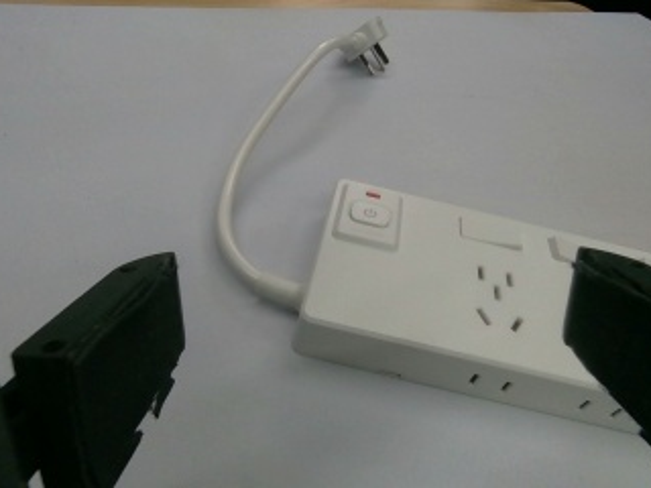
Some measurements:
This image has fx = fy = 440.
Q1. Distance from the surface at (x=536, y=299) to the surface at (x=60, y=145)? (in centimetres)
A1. 25.1 centimetres

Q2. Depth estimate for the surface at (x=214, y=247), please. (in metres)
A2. 0.207 metres

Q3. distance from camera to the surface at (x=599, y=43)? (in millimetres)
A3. 499 millimetres

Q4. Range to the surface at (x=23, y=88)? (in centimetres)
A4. 27.0 centimetres

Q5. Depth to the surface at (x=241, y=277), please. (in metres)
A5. 0.190 metres

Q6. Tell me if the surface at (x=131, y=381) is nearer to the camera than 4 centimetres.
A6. no

